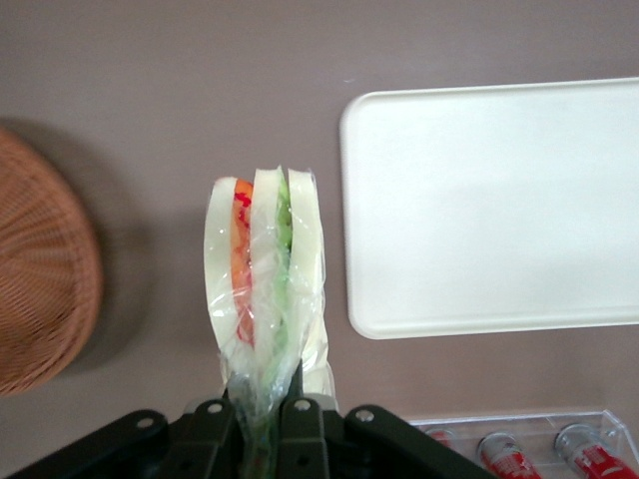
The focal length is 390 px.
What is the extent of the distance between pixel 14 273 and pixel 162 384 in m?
0.20

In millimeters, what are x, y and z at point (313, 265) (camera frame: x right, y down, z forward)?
(-4, 9, 160)

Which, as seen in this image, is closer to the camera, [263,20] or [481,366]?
[263,20]

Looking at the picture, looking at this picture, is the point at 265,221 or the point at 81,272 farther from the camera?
the point at 81,272

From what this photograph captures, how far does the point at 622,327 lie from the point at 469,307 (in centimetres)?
18.4

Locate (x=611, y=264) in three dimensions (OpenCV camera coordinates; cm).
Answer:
(32.5, 2.3, 43.1)

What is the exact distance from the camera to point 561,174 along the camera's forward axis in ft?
1.34

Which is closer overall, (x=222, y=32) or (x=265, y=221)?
(x=265, y=221)

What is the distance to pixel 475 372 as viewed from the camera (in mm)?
463

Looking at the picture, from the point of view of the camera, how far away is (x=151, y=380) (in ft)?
1.53

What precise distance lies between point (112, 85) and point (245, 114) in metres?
0.14

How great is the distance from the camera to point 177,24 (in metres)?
0.38

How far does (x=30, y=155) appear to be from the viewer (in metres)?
0.35

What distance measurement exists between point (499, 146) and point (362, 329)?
0.25 m

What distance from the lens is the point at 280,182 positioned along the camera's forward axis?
18.7cm

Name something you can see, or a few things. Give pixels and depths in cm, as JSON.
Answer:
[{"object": "triangular pale-bread sandwich", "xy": [265, 289], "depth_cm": 14.6}]

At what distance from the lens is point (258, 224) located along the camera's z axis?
16.4 centimetres

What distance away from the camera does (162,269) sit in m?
0.43
